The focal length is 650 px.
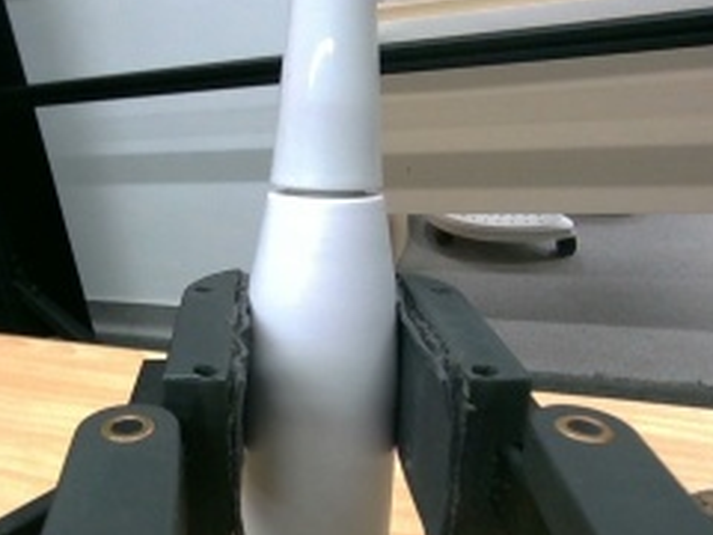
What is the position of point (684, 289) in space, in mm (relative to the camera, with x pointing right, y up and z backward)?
(715, -52, -1543)

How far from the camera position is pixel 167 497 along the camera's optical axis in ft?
0.191

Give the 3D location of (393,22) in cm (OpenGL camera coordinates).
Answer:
(5.9, 42.2, -114.5)

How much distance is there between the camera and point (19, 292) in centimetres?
139.1

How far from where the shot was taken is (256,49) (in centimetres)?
129.6

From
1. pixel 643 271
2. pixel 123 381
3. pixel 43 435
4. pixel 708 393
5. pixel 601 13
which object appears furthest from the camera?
pixel 643 271

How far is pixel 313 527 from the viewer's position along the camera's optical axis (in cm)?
9.8

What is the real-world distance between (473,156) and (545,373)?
44.0 centimetres

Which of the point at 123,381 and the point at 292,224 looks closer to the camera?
the point at 292,224

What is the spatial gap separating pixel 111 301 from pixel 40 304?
31.8 centimetres

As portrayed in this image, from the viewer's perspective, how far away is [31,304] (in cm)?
137.2

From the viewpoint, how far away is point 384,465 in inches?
4.16

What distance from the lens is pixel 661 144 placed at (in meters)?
1.178

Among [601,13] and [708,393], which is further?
[708,393]

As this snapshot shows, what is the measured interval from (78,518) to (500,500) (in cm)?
5.0

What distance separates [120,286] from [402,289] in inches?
65.22

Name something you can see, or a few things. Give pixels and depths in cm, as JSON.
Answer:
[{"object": "toothbrush", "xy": [316, 375], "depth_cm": 9.4}]

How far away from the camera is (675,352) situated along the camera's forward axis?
1.345m
